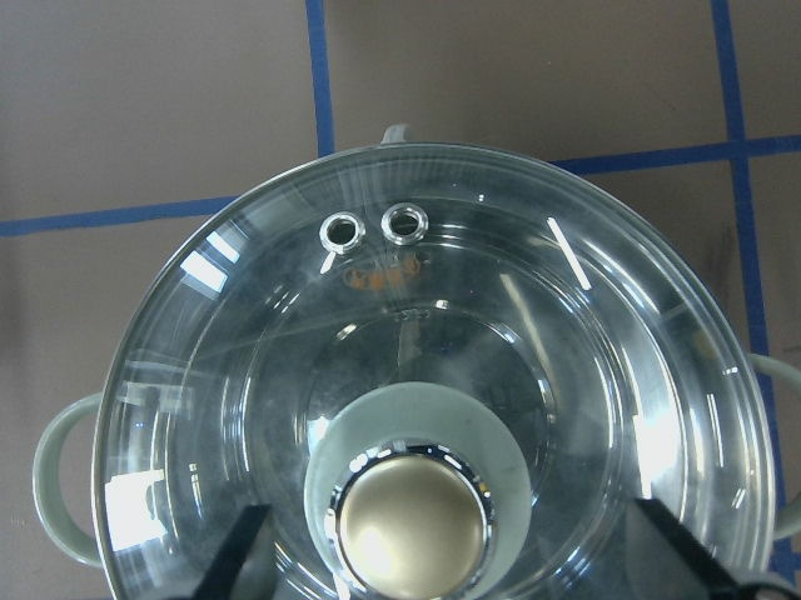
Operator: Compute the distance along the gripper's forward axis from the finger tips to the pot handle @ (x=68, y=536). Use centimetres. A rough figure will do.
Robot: About 7 cm.
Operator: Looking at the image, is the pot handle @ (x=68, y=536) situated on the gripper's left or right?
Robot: Pretty sure it's left.
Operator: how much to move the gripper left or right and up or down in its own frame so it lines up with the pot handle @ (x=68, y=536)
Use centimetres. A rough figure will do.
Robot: Shift 14 cm to the left and 4 cm down.
